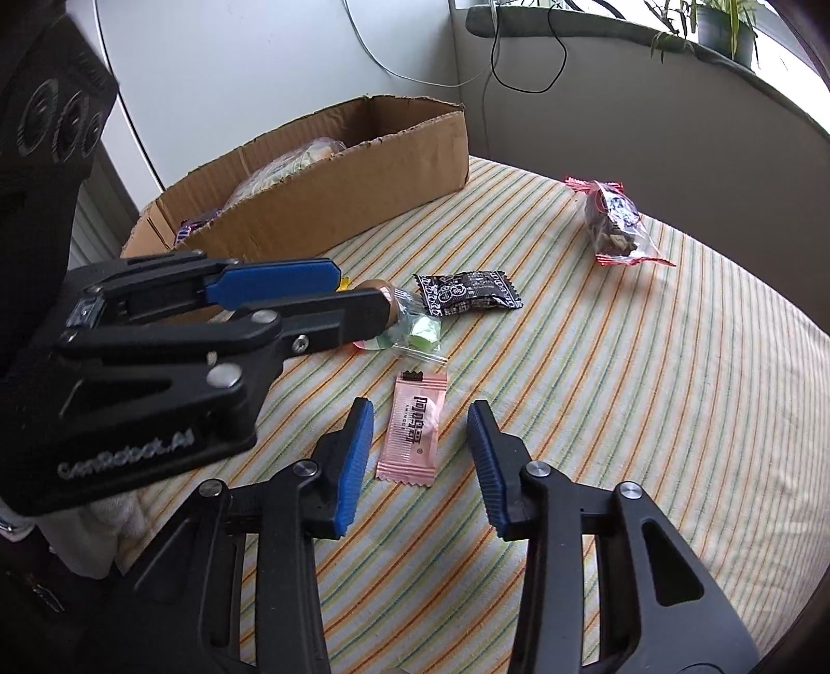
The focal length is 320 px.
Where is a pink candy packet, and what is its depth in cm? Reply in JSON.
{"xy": [407, 457], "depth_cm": 11.7}
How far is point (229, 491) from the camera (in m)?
0.06
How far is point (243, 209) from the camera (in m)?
0.14
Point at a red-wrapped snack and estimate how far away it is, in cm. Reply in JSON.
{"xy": [621, 239], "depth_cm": 15.1}
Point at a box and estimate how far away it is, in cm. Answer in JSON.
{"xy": [404, 157], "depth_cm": 18.0}
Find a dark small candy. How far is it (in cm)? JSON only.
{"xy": [465, 291], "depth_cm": 15.3}
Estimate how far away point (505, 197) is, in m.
0.22
